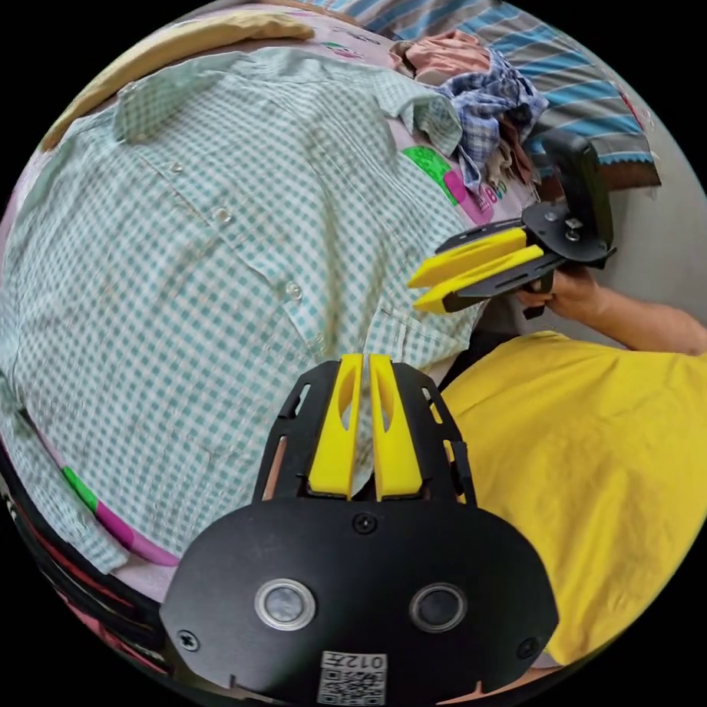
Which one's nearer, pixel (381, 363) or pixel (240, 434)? pixel (381, 363)
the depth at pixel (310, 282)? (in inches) 7.8 inches
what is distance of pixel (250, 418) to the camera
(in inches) 7.1 inches
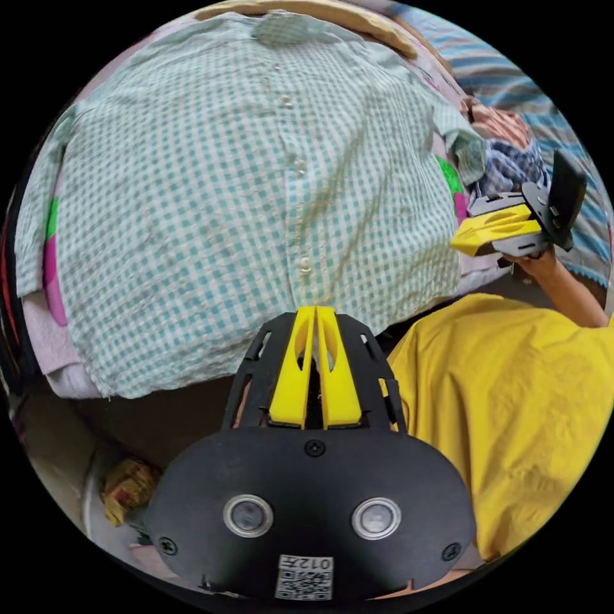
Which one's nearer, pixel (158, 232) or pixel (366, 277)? pixel (158, 232)
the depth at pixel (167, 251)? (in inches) 5.3 inches
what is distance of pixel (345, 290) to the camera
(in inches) 8.8 inches
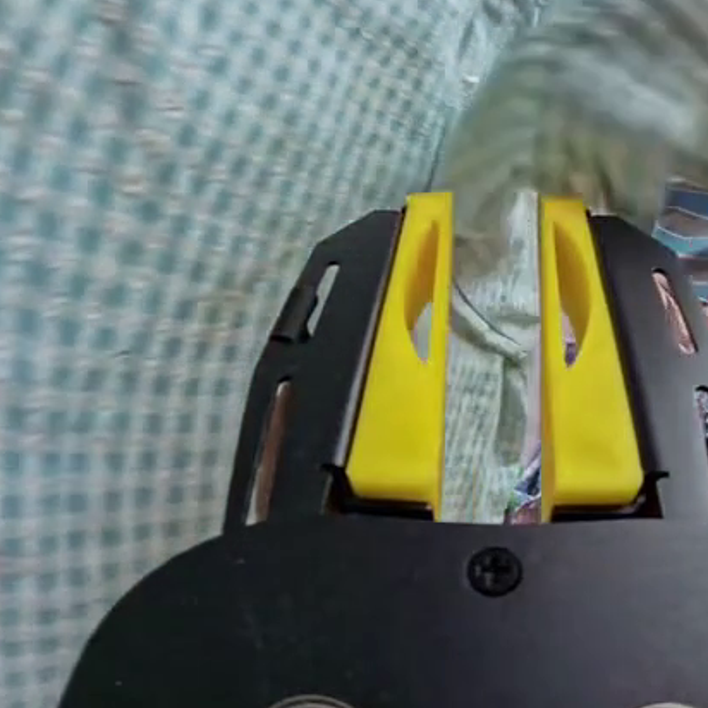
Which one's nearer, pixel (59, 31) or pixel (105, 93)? pixel (59, 31)
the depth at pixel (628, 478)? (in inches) 2.5 inches
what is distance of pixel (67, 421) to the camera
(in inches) 6.3 inches
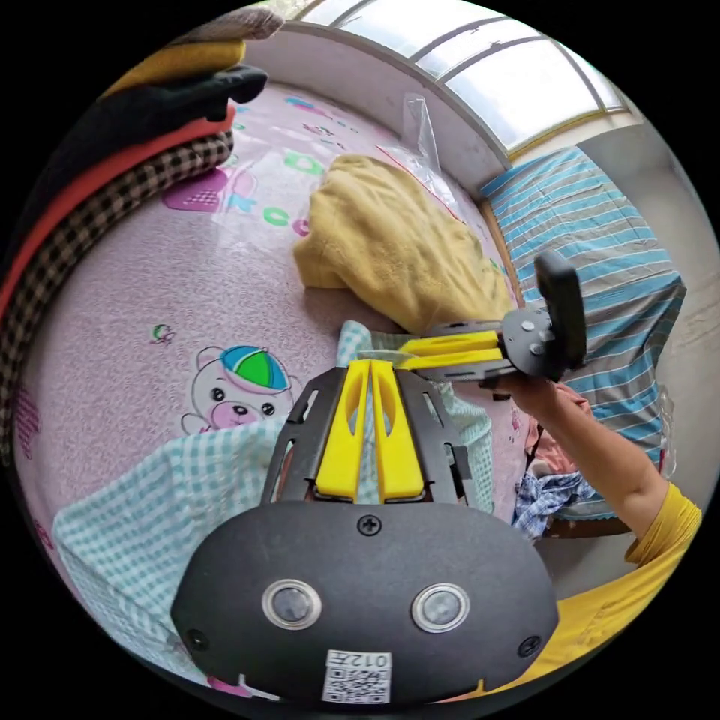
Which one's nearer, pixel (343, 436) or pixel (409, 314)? pixel (343, 436)
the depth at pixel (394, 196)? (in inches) 12.0 inches
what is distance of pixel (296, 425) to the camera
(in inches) 3.2 inches
